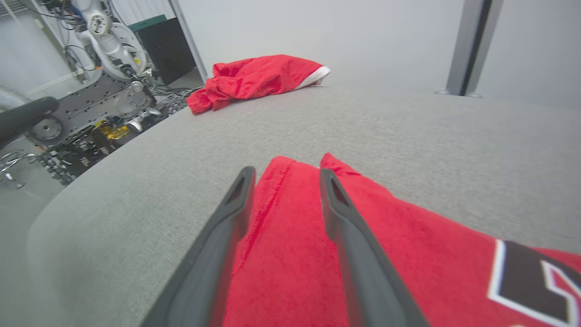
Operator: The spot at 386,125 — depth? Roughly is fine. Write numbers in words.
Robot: eleven inches
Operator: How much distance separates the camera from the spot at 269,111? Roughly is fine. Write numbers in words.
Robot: fourteen inches
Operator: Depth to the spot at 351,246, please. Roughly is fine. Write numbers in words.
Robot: three inches
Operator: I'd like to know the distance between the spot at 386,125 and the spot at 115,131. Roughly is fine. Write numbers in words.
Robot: fifty-two inches
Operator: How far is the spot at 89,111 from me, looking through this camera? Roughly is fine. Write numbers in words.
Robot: forty inches
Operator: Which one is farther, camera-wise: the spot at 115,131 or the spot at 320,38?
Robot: the spot at 115,131
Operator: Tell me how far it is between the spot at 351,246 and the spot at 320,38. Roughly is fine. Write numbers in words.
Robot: twenty-nine inches
